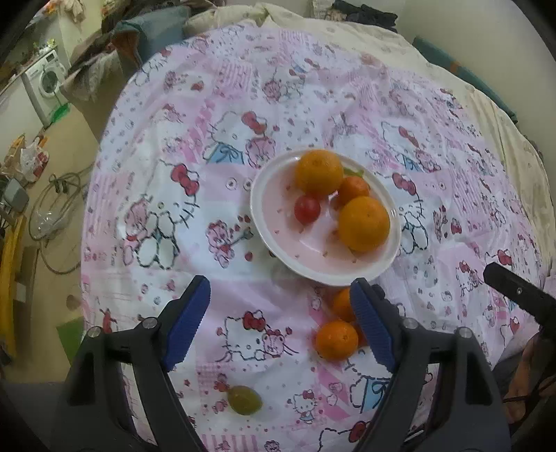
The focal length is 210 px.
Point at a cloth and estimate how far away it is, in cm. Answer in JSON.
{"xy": [250, 91], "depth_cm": 38.0}
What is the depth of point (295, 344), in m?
0.191
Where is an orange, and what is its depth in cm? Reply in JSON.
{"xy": [364, 220], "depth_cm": 21.9}
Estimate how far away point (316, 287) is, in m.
0.225
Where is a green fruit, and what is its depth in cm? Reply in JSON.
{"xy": [244, 401], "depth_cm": 13.6}
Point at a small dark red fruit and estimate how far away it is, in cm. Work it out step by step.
Position in the image: (308, 208)
Endpoints: (307, 195), (307, 223)
Span in pixels = 223 - 195 = 28 px
Real span: about 3.4 cm
Depth = focal length * real span / span in pixels = 210 * 3.4 / 28 = 25.5 cm
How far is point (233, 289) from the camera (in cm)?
20.4
